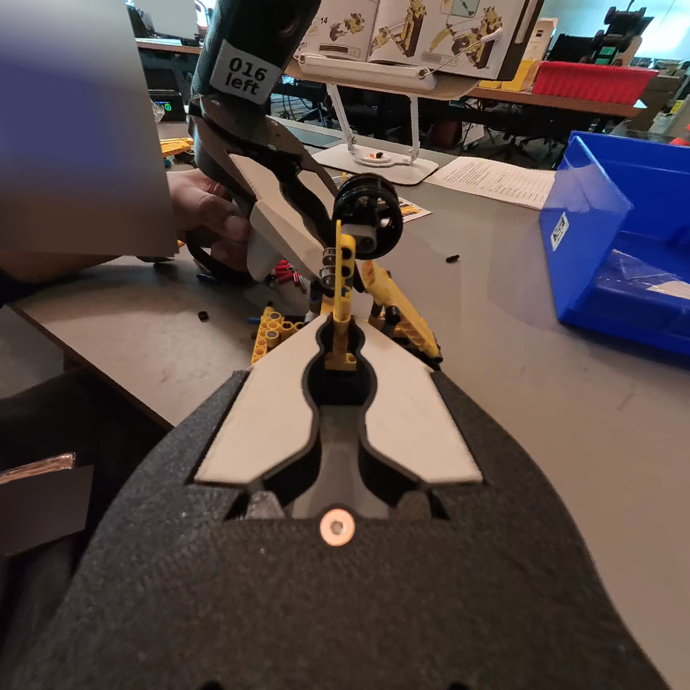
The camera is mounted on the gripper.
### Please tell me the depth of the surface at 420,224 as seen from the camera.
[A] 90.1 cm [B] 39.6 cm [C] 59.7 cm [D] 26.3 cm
B

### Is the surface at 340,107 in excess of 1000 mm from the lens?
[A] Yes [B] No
B

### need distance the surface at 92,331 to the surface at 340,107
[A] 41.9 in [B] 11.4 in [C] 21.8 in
C

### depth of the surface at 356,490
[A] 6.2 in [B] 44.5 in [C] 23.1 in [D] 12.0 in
A

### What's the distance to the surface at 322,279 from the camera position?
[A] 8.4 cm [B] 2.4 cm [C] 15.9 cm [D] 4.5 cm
C

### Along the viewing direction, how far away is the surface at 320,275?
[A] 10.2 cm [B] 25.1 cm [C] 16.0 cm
C

